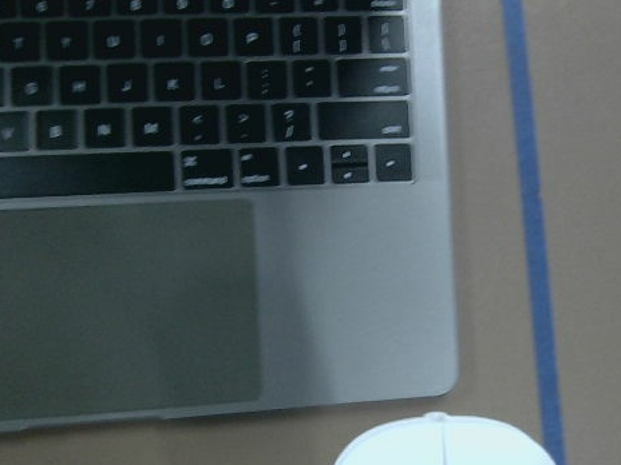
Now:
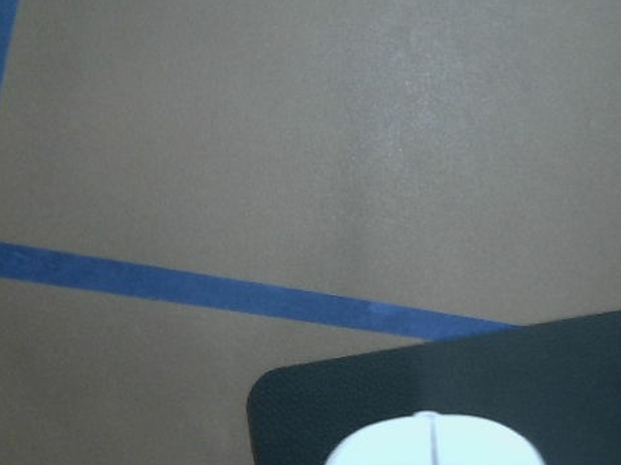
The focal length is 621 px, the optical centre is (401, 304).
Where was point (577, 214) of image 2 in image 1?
out of view
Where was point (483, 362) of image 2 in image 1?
out of view
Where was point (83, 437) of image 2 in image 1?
[566, 88]
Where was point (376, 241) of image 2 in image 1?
out of view
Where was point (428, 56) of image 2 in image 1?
out of view
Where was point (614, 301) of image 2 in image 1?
out of view
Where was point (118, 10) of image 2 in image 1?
out of view
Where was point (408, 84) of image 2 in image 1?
out of view
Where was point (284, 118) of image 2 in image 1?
out of view
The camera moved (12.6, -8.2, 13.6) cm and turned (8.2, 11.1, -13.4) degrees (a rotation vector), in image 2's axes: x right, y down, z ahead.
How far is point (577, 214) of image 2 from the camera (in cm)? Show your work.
In image 1: out of view, so can't triangulate
Depth ≈ 23.8 cm
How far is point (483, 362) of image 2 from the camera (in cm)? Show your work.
In image 1: out of view, so can't triangulate
Depth ≈ 21.8 cm
